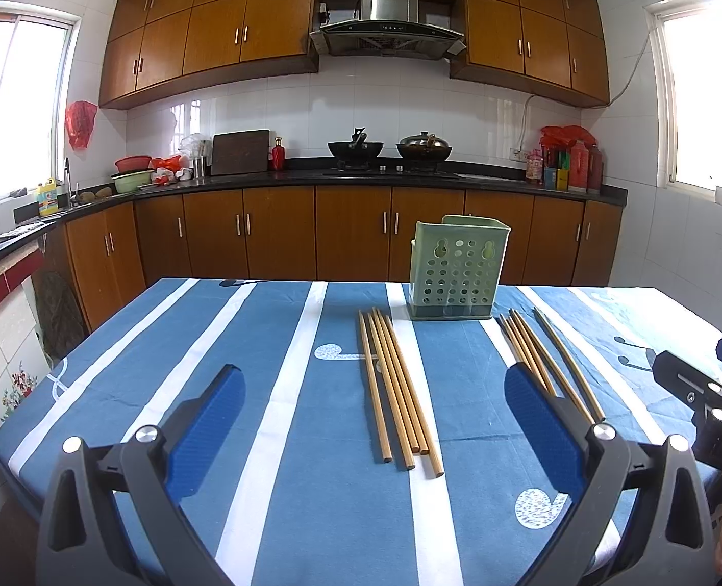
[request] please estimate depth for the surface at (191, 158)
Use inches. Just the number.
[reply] 71.7
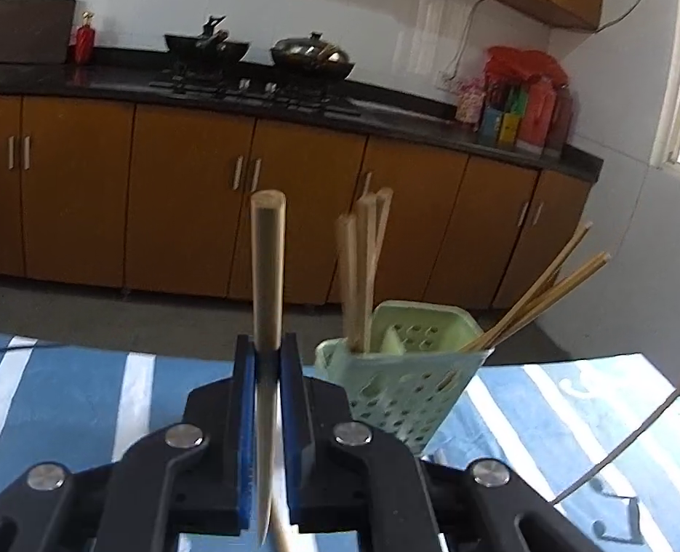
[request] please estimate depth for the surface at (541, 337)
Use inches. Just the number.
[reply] 80.0
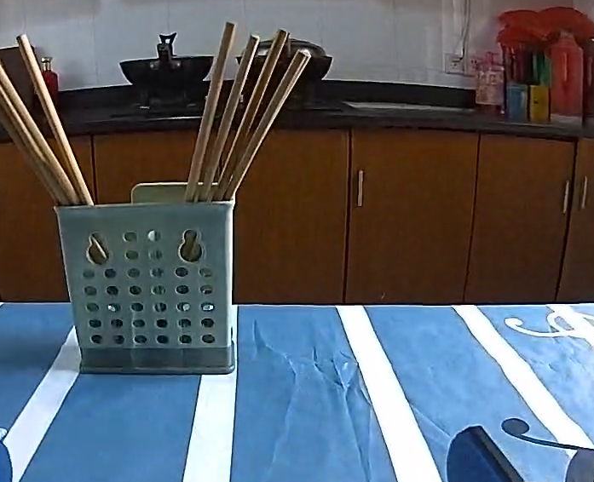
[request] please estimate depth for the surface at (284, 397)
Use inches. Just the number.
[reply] 15.1
